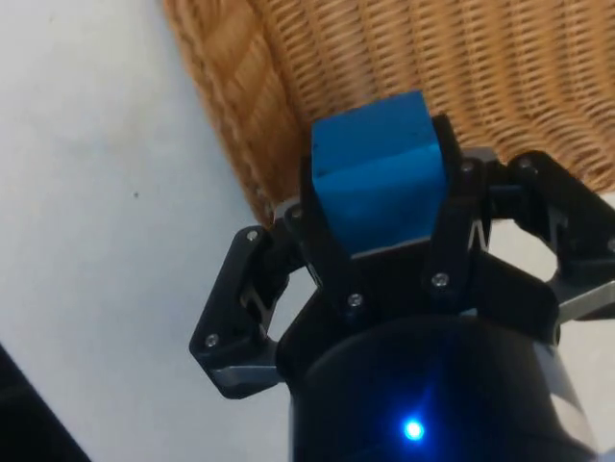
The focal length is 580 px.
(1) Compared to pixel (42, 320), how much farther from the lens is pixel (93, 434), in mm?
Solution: 81 millimetres
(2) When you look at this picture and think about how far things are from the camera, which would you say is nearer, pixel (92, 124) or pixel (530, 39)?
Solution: Pixel (530, 39)
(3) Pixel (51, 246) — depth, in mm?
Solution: 415 millimetres
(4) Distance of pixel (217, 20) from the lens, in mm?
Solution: 278 millimetres
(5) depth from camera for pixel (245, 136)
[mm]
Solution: 293 millimetres
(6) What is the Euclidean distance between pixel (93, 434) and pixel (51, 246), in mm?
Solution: 213 millimetres
